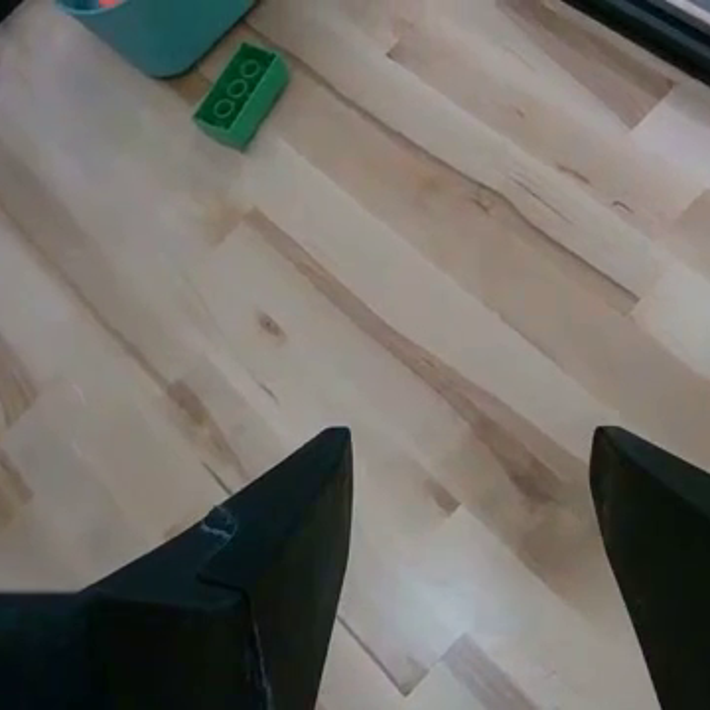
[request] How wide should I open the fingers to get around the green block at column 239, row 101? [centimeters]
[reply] 4.0 cm
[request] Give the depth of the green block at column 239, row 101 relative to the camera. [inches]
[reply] 16.1 in
